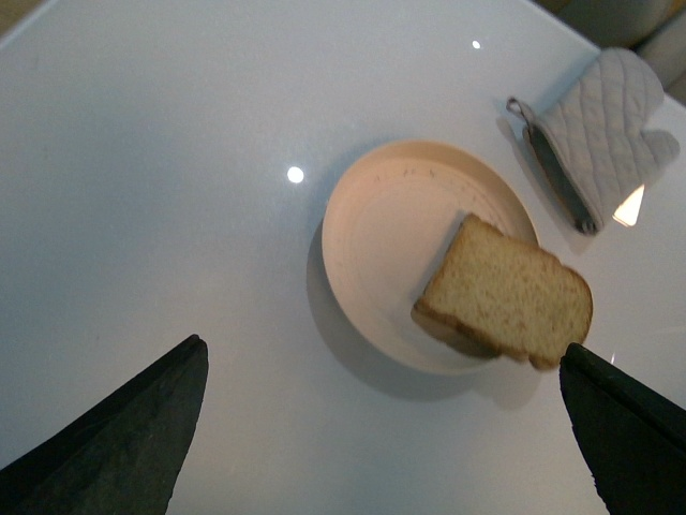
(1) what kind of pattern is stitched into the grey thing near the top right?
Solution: it has a quilted, diamond-like pattern stitched into it.
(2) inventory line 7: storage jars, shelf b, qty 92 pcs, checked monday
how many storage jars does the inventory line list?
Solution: 92 pcs
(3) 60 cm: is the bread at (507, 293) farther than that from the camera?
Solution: No
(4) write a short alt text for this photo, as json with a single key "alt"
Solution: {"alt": "a thick slice of bread hanging over the edge of a pale round plate on a white table"}
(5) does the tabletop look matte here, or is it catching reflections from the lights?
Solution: catching reflections, small bright spots
